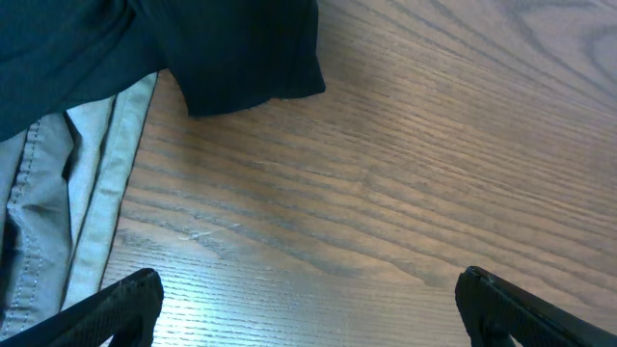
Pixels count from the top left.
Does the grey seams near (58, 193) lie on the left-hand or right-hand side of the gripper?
Left
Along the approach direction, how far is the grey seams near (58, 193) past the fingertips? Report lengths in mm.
74 mm
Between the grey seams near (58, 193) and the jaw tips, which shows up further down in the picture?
The jaw tips
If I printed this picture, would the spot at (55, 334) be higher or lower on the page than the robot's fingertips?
Lower
